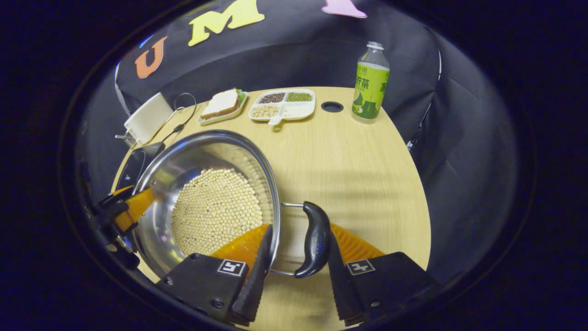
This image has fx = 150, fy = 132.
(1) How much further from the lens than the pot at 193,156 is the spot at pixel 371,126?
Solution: 62 mm.
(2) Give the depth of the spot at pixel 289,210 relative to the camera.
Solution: 199 mm.
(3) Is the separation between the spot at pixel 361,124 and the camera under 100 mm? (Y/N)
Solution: N.
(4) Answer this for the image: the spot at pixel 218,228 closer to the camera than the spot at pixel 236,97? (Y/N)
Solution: Y.
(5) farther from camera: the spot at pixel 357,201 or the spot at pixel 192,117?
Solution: The spot at pixel 192,117.
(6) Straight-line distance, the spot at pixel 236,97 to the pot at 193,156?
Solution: 265 mm.
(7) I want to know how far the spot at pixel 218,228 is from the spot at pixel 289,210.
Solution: 114 mm.
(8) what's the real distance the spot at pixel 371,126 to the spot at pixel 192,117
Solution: 572 mm.
